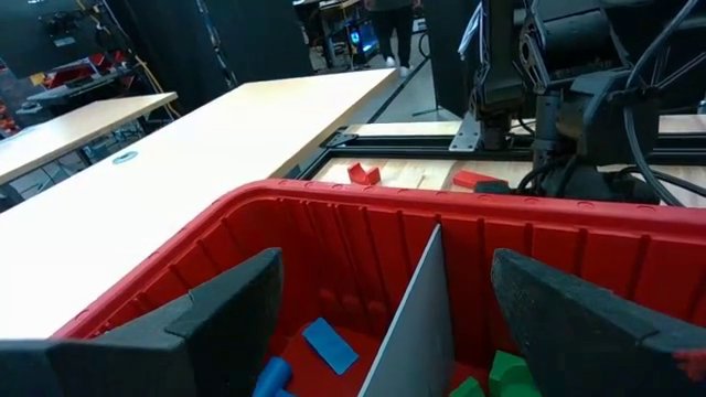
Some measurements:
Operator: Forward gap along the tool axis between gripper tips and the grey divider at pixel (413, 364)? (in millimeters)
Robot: 95 mm
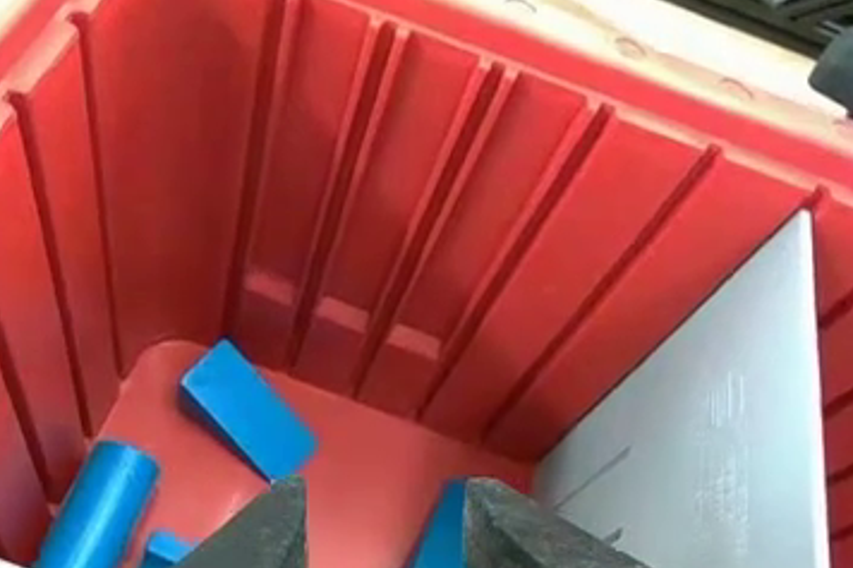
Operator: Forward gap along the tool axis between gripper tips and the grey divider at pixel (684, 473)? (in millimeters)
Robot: 112 mm
